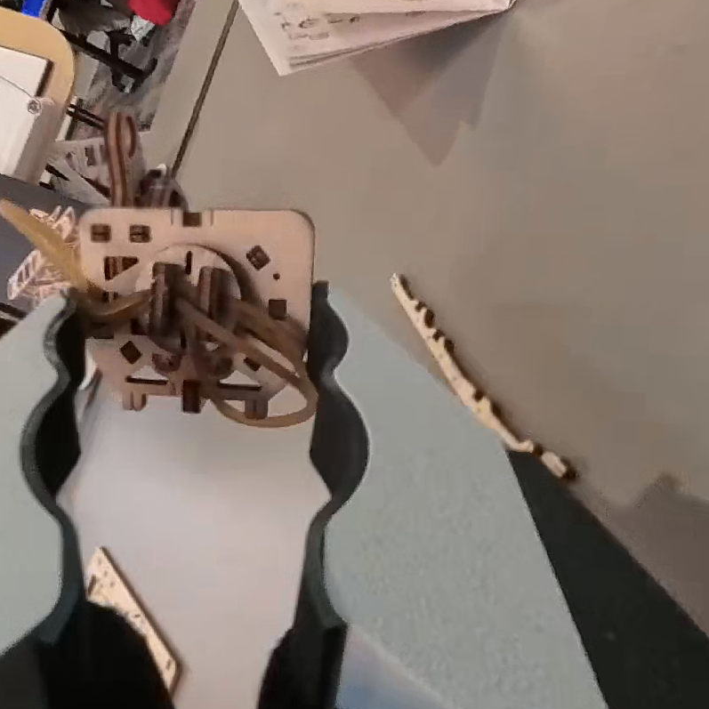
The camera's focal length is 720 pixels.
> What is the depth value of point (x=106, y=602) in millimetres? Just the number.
406
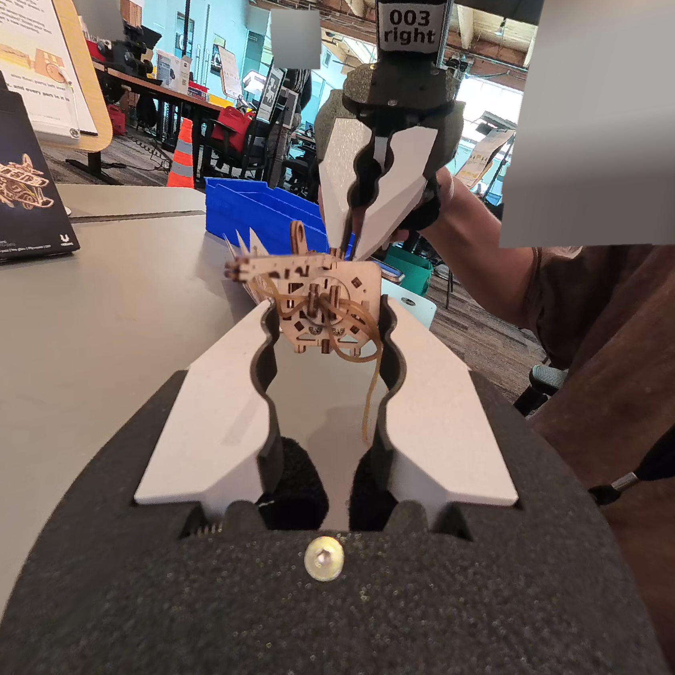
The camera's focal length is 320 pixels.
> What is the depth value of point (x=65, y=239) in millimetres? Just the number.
410
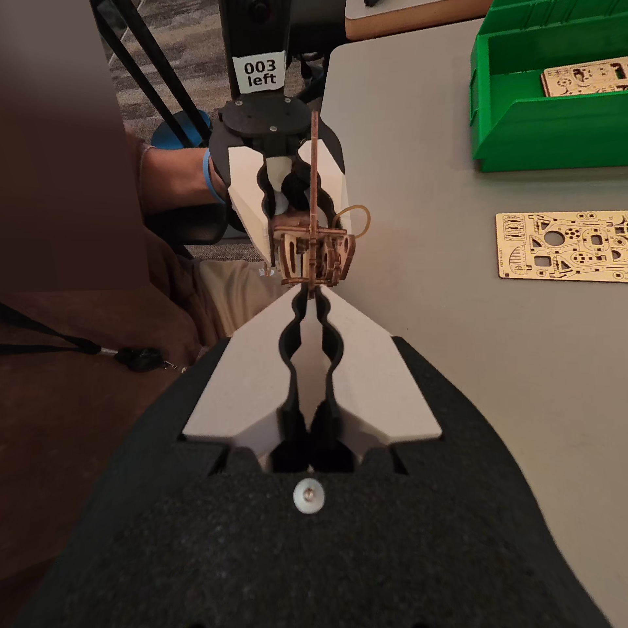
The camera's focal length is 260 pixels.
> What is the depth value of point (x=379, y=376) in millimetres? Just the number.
80
